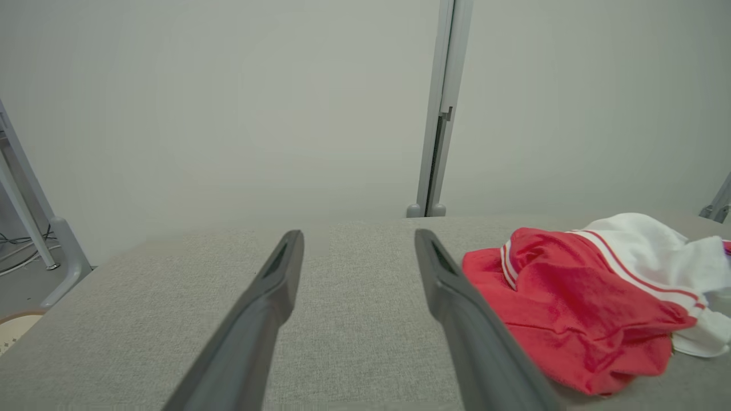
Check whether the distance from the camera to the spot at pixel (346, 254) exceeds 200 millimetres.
Yes

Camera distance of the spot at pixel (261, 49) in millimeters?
584

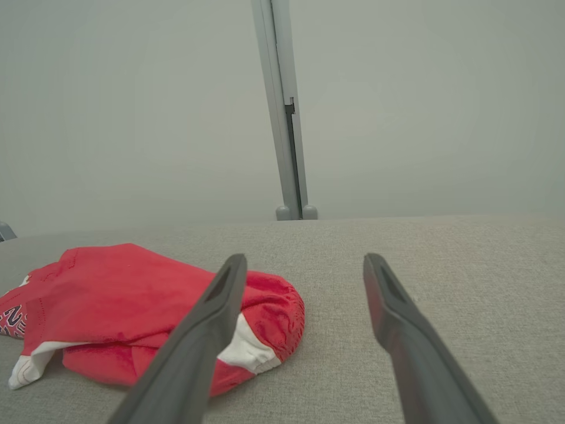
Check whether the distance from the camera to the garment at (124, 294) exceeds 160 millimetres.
Yes

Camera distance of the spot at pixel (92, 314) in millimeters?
236

